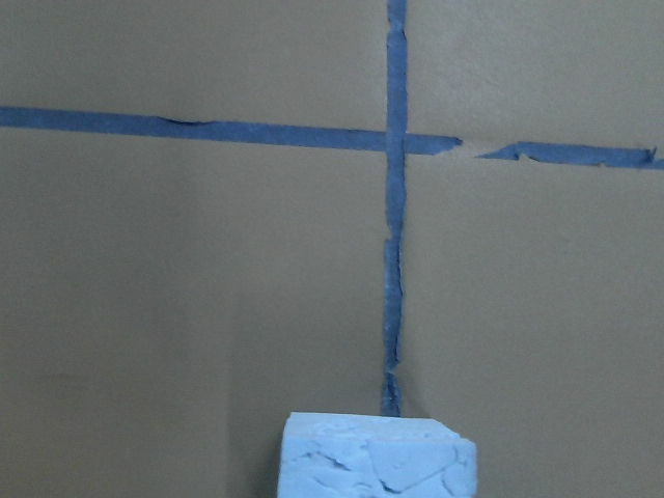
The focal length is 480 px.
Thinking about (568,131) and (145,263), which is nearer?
(145,263)

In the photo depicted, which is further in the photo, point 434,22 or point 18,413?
point 434,22

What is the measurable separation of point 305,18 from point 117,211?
5.12 inches

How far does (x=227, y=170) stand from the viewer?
0.22 meters

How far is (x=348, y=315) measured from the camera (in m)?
0.21

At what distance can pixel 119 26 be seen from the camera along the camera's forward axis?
0.23m

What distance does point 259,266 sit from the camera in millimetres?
216

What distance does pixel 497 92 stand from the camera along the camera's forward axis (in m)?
0.24

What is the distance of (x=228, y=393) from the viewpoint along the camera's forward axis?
20.6 centimetres

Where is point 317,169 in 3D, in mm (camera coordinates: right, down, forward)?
(-7, -38, 225)

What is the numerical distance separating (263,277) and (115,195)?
77 millimetres

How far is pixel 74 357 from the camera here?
20.5 centimetres

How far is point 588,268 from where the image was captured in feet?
0.73

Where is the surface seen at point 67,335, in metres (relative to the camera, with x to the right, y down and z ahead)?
(-0.113, 0.036, 0.206)

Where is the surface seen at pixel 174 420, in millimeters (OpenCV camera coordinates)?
(-66, 71, 203)

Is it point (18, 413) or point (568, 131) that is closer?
point (18, 413)

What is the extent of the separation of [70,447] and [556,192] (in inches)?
9.57

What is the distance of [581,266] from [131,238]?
20.6 centimetres

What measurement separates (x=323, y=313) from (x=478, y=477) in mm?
96

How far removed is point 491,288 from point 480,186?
49 millimetres

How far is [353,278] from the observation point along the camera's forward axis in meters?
0.22
